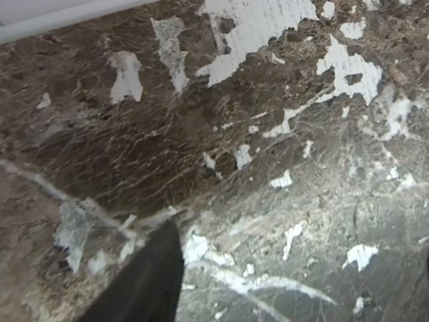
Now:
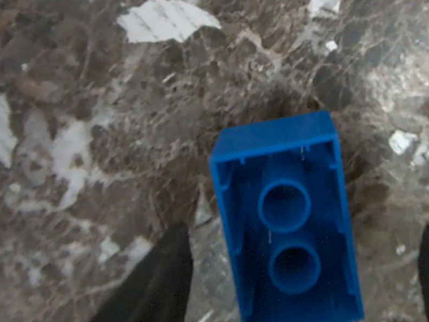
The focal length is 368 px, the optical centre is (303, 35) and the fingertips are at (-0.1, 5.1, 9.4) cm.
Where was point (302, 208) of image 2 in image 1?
out of view
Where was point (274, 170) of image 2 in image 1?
out of view
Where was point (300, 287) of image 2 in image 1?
out of view
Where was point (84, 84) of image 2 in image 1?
[418, 83]
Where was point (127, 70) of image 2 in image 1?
out of view
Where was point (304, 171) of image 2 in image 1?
out of view
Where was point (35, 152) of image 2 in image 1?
[382, 104]
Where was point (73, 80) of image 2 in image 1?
[414, 79]
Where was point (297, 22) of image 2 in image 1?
out of view
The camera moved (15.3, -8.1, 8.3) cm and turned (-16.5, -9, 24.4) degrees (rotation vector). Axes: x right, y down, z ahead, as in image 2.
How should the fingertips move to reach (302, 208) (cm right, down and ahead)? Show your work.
Match in image 1: out of view, so can't triangulate
Estimated depth ≈ 9.3 cm
Right of the camera ≈ 0.0 cm
Down from the camera ≈ 4.1 cm
Offset = (right, down, depth) − fingertips = (0.0, 4.1, 9.3) − (-0.1, 5.1, 9.4) = (0.1, -1.0, -0.1) cm
Between the fingers? yes
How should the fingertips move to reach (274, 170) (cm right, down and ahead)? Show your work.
Match in image 1: out of view, so can't triangulate
Estimated depth ≈ 9.5 cm
Right of the camera ≈ -0.7 cm
Down from the camera ≈ 3.2 cm
Offset = (right, down, depth) − fingertips = (-0.7, 3.2, 9.5) − (-0.1, 5.1, 9.4) = (-0.6, -1.9, 0.1) cm
Between the fingers? maybe
